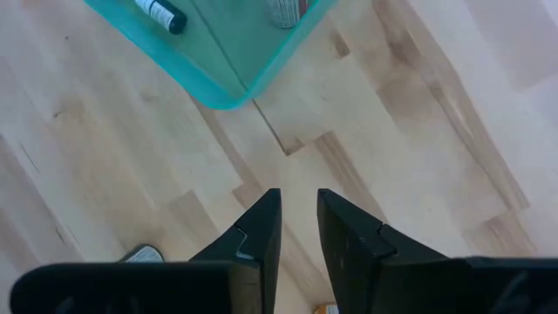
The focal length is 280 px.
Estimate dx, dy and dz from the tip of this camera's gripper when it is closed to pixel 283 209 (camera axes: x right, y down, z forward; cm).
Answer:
(-0.6, 2.7, 13.6)

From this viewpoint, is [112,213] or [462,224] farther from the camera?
[112,213]

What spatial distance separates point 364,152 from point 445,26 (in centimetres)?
11.3

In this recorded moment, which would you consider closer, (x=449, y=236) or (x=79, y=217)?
(x=449, y=236)

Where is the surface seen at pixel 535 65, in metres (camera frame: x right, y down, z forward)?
(0.193, -0.068, 0.211)

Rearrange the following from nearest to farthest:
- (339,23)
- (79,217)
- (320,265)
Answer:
(339,23) < (320,265) < (79,217)

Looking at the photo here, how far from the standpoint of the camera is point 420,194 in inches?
9.07

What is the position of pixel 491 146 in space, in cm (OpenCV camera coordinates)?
(16.7, -0.7, 22.0)

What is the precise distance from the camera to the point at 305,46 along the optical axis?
8.99 inches

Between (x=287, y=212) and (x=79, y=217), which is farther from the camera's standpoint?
(x=79, y=217)

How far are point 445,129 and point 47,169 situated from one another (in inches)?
13.93

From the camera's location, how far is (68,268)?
0.116ft

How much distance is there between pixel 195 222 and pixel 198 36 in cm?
16.1

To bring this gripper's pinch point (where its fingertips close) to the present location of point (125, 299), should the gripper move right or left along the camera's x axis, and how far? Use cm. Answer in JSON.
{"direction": "left", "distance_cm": 3.0}

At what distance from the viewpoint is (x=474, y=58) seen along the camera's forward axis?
0.215 m

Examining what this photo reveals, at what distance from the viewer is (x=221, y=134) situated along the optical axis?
0.244 metres

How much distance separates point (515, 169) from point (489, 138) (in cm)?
3.2

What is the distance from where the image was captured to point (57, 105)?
257 mm

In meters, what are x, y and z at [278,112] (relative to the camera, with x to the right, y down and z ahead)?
(0.000, -0.037, 0.237)

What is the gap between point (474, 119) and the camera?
0.220 m

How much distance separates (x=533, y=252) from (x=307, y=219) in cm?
18.1

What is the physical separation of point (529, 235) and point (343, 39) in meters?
0.215

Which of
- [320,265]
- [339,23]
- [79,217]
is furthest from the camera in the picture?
[79,217]

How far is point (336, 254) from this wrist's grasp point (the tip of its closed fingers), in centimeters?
2.5

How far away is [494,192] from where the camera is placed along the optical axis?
0.734 feet

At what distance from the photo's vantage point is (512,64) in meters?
0.212

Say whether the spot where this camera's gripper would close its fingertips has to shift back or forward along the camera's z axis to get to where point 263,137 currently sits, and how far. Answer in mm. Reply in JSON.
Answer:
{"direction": "forward", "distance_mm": 131}
